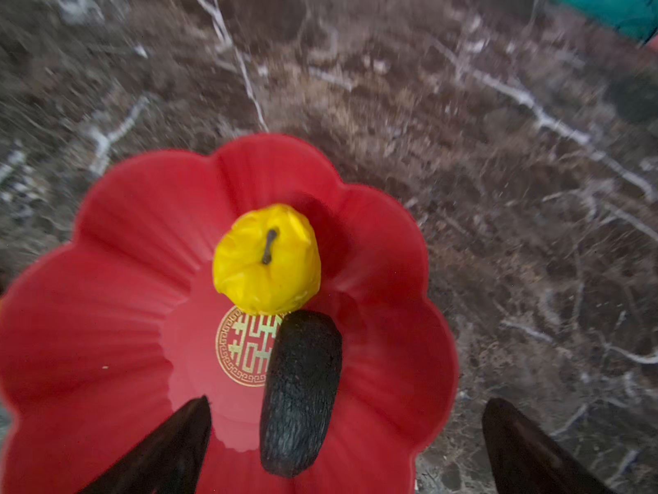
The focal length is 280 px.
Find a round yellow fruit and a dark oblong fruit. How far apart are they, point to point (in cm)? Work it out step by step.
Round yellow fruit: at (266, 260), depth ~ 15.4 cm
Dark oblong fruit: at (301, 392), depth ~ 16.0 cm
Offset in the image plane ~ 7.4 cm
Depth offset = 16.0 - 15.4 = 0.6 cm
Straight-line distance = sqrt(offset in the image plane**2 + depth offset**2) = sqrt(7.4**2 + 0.6**2) = 7.4 cm
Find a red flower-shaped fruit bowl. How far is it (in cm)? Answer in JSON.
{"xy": [103, 299], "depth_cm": 17.4}
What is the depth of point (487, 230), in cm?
24.7
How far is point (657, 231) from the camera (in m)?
0.272
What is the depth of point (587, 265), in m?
0.254
